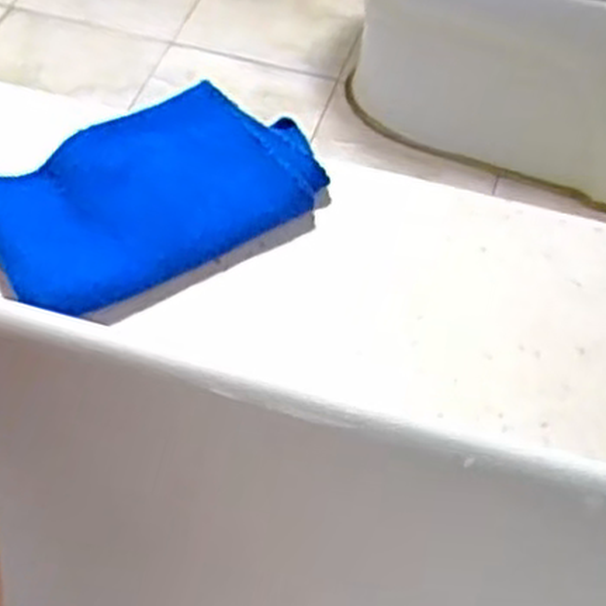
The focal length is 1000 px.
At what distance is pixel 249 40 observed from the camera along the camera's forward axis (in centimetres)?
164.2

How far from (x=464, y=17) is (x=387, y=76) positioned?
44.8cm

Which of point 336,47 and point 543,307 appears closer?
point 543,307

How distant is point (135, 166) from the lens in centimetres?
46.7

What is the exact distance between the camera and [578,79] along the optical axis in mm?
1559

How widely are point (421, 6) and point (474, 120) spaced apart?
45.7 cm

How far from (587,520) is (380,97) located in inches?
61.34

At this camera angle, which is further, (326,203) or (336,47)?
(336,47)

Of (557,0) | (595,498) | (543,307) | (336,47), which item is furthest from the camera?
(336,47)

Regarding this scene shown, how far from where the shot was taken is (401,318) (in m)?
0.446

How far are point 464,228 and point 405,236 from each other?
1.12 inches

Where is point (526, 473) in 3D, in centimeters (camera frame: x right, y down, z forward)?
(5.8, 4.4, 26.0)

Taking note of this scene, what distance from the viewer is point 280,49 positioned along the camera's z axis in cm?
163.7

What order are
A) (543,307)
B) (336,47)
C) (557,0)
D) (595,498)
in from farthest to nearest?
(336,47) > (557,0) > (543,307) > (595,498)

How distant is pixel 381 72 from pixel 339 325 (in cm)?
134.9

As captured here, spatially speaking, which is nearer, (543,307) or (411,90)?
(543,307)

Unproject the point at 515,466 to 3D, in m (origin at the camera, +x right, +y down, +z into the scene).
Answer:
(0.055, 0.042, 0.260)

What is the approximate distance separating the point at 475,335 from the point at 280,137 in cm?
13.8

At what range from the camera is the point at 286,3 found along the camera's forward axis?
1735 mm

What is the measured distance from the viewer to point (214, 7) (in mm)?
1678

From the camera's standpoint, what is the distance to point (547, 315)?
442 mm

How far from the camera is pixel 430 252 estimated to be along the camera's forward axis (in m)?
0.467

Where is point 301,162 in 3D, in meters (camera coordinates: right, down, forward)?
(-0.001, -0.067, 0.474)
